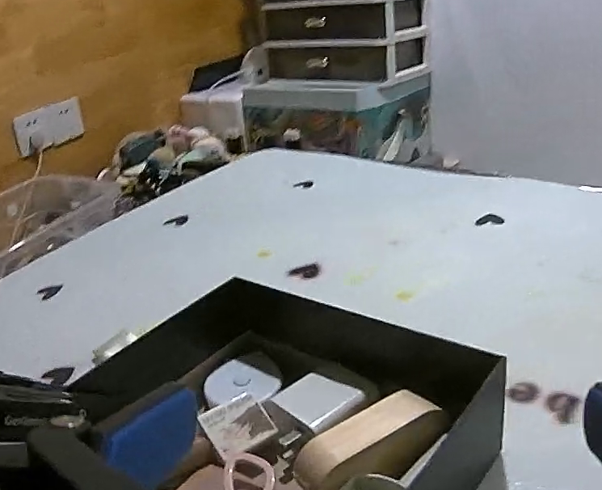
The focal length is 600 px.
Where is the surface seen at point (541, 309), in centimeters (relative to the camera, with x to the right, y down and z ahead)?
(18.9, 5.2, 44.6)

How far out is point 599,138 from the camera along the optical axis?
3.947 feet

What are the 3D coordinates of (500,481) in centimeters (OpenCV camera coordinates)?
(10.7, 13.2, 30.1)

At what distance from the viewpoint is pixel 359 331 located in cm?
35.7

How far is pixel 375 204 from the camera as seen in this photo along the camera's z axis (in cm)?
67.7

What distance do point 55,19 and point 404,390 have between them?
123.2cm

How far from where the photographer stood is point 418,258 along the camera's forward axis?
1.805ft

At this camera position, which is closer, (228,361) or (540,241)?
(228,361)

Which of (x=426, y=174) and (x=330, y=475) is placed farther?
(x=426, y=174)

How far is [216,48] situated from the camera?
1594 mm

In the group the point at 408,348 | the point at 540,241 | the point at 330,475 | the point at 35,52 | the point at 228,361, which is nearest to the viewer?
the point at 330,475

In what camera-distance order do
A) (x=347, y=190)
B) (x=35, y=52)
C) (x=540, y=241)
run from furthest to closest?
1. (x=35, y=52)
2. (x=347, y=190)
3. (x=540, y=241)

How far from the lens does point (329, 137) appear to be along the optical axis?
1293mm

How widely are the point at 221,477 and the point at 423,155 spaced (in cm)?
122.9

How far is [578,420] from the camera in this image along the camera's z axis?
0.330m

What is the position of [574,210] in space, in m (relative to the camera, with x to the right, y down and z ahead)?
(0.289, -0.037, 0.591)

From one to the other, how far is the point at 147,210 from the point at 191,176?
49.1 cm

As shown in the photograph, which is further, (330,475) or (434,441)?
(434,441)

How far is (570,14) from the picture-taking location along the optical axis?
3.734 ft

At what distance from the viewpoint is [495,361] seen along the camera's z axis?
11.68 inches

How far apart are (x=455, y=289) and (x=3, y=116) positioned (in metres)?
1.080

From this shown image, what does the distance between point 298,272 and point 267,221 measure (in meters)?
0.137

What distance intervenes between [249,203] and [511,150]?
851 mm
